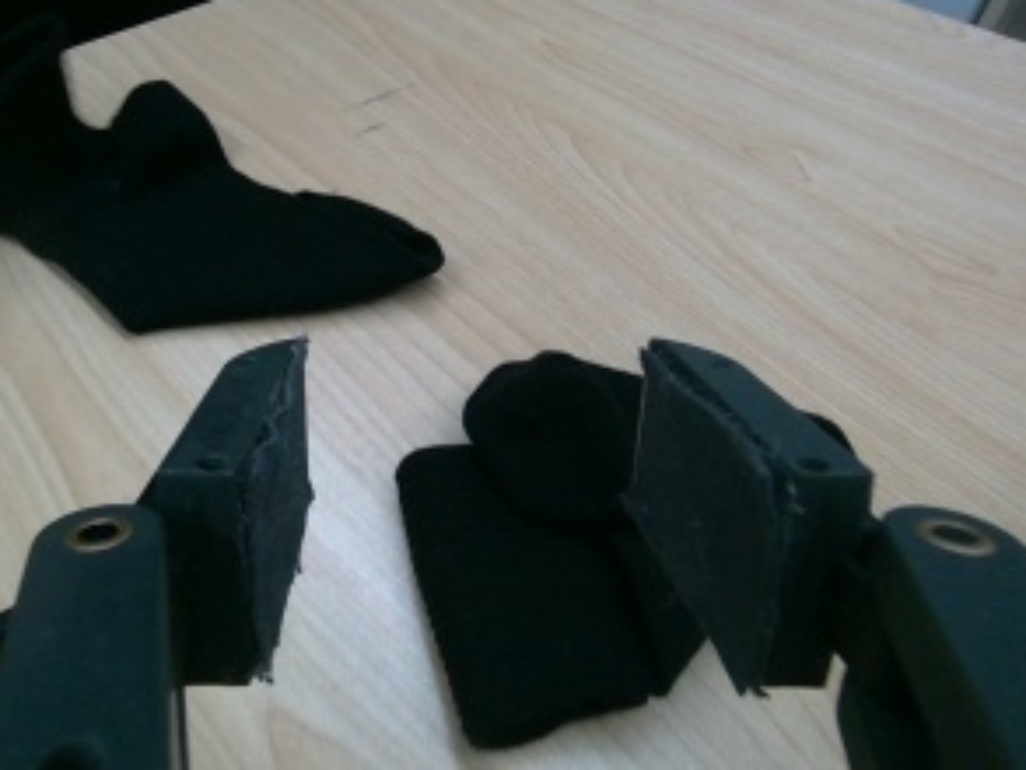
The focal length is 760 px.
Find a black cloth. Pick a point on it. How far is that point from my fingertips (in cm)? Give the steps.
Where the fingertips would meet: pixel (468, 393), depth ≈ 11.2 cm
Black cloth: pixel (562, 621), depth ≈ 17.5 cm
Ahead = object depth - fingertip depth = 17.5 - 11.2 = 6.3 cm
Right of the fingertips ≈ 2.7 cm
Down from the fingertips ≈ 5.6 cm
Distance = sqrt(ahead^2 + right^2 + down^2) = sqrt(6.3^2 + 2.7^2 + 5.6^2) = 8.9 cm
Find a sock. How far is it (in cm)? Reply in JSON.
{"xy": [190, 246], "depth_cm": 28.9}
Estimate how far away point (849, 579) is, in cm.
7.0
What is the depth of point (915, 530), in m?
0.066
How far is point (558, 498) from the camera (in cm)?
19.2
